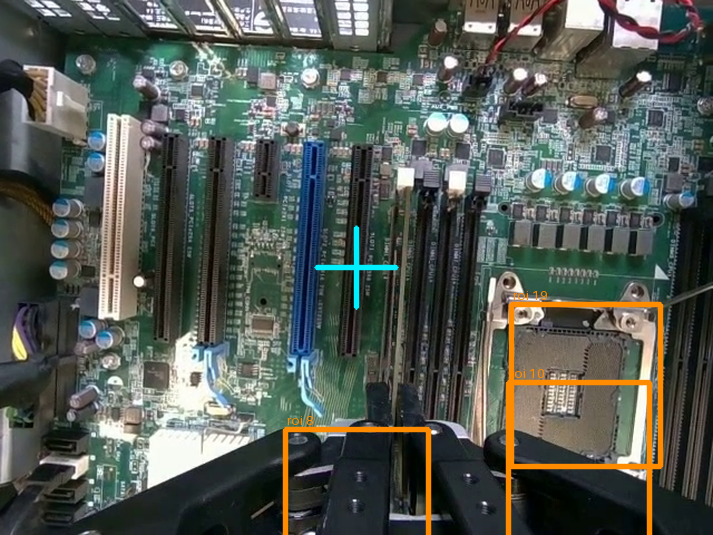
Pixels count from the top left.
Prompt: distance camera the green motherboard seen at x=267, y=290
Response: 19.4cm

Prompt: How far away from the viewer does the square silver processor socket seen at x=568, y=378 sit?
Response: 19.1cm

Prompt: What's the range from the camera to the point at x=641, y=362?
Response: 19.1cm

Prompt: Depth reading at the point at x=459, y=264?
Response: 19.0cm

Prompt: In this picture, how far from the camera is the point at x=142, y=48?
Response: 18.9cm

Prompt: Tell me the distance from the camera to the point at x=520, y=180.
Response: 18.8cm

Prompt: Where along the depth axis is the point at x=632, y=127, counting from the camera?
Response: 18.6cm

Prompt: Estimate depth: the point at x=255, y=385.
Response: 19.6cm

